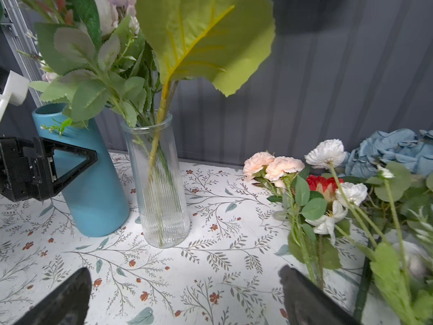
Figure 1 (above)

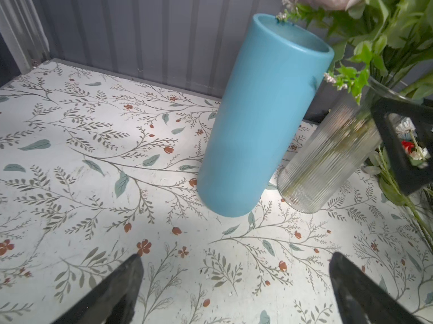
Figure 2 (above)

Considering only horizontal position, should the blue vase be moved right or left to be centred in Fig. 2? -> Left
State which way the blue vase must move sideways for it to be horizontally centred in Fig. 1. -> Right
